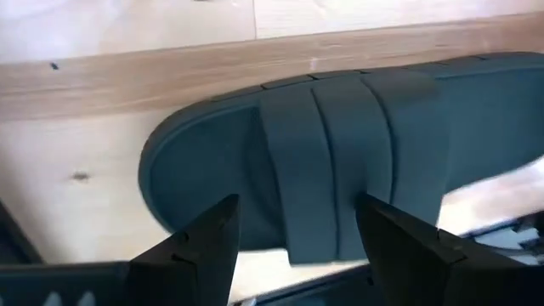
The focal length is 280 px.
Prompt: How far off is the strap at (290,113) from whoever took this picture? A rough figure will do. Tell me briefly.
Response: The strap at (290,113) sits about 4 inches away.

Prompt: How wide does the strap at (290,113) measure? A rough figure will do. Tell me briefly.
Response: Around 1 inch, I'd say.

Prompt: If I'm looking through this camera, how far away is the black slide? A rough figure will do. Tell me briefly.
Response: Looks like 4 inches.

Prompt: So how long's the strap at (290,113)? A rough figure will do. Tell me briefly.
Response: Around 3 inches long.

